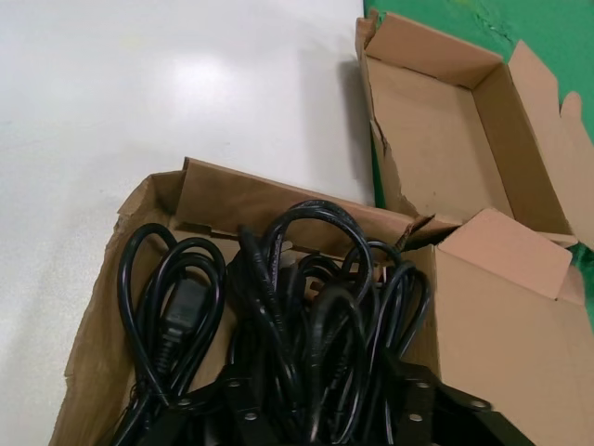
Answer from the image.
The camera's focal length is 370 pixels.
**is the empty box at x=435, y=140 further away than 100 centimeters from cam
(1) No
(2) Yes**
1

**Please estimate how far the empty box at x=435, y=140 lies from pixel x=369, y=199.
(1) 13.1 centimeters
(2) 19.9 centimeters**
1

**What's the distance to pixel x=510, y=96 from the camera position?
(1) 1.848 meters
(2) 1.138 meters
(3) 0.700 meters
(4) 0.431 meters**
4

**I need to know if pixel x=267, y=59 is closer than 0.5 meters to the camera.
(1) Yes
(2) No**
1

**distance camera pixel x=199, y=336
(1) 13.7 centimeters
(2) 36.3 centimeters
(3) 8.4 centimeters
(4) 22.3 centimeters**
4

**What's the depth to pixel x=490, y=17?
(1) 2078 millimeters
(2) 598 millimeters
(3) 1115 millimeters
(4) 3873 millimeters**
2

